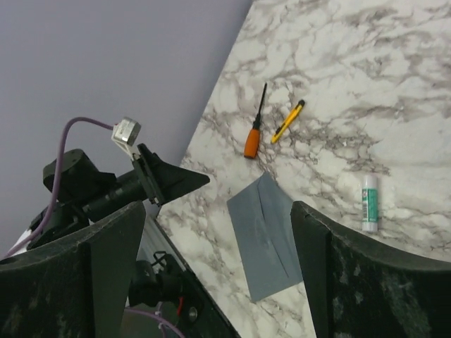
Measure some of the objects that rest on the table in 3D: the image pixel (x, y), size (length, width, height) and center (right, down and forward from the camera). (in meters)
1. orange screwdriver: [253, 139]; [0.168, 0.018, 0.026]; [0.072, -0.103, 0.613] m

